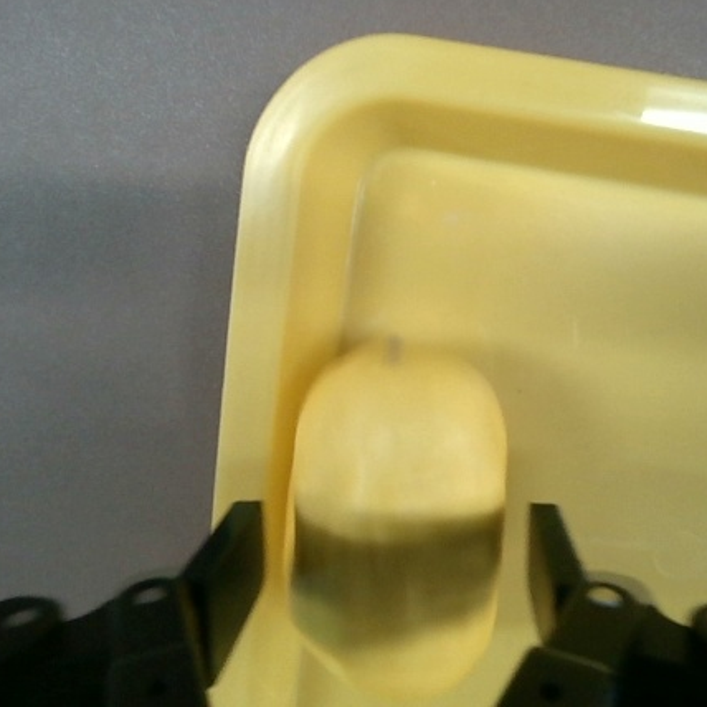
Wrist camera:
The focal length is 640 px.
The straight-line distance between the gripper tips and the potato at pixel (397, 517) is 2 cm.
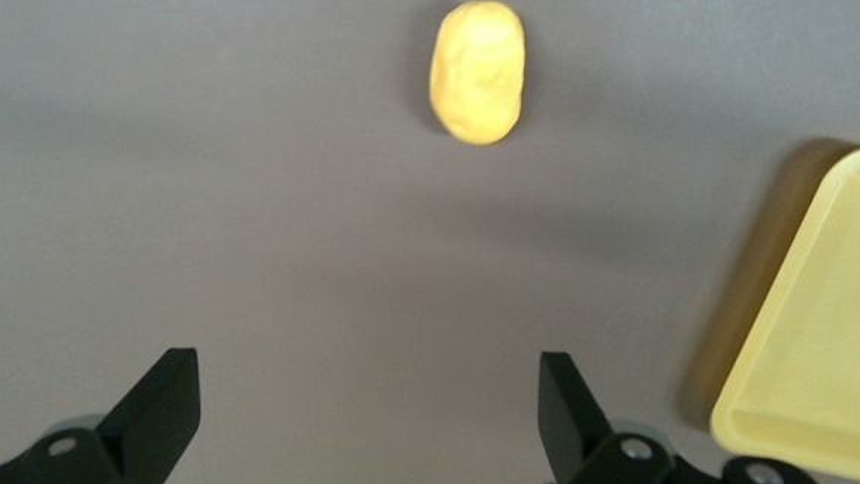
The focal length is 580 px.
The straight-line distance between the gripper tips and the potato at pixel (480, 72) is 23 cm.
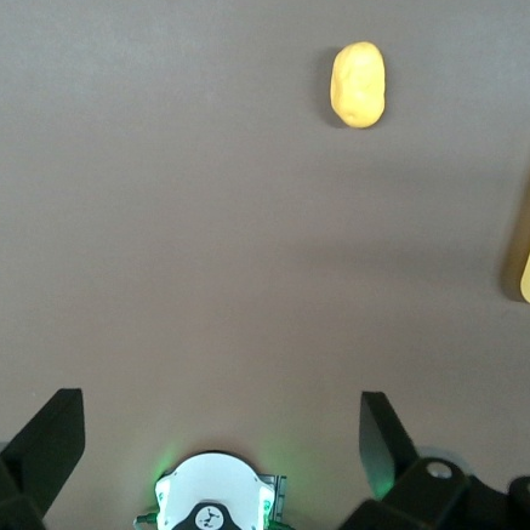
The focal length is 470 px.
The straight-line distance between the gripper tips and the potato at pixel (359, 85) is 44 cm.
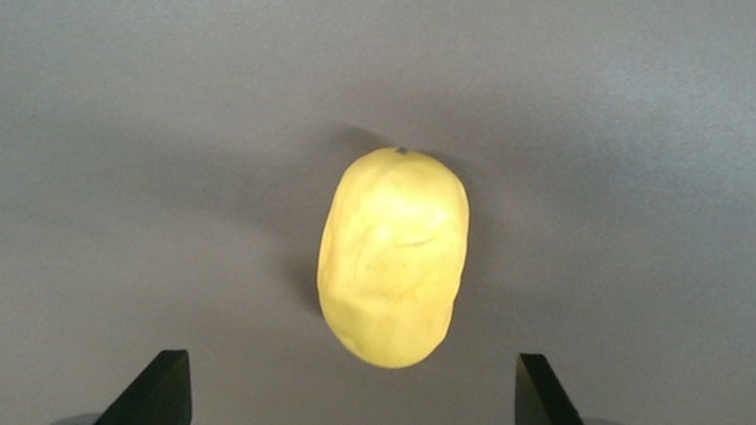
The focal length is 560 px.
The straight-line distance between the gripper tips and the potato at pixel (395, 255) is 5 cm.
